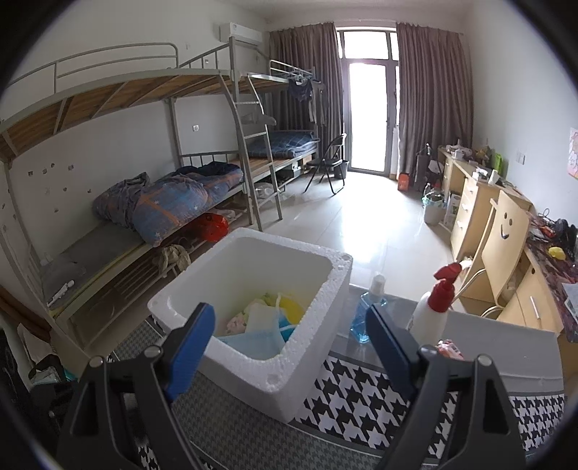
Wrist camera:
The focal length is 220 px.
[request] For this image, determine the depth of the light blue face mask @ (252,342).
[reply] about 25.8 cm
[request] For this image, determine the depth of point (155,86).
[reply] about 112.1 cm
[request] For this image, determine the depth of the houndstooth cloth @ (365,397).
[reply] about 24.2 cm
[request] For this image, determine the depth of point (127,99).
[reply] about 116.8 cm
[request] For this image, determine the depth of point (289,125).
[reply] about 346.1 cm
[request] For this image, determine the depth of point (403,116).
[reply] about 257.3 cm
